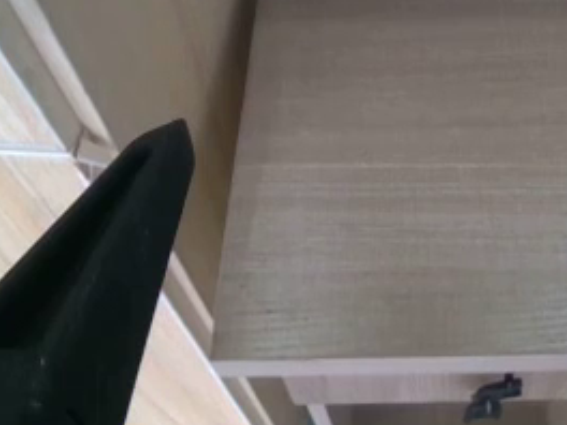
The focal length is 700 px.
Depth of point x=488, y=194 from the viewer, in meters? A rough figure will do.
0.42 m
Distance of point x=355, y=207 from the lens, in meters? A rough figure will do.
0.43 m
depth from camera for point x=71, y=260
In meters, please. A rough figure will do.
0.10 m
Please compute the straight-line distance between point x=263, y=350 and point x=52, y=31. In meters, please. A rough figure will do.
0.19 m
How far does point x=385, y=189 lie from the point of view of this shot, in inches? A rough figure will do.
17 in
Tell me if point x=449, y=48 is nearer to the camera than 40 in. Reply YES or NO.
YES
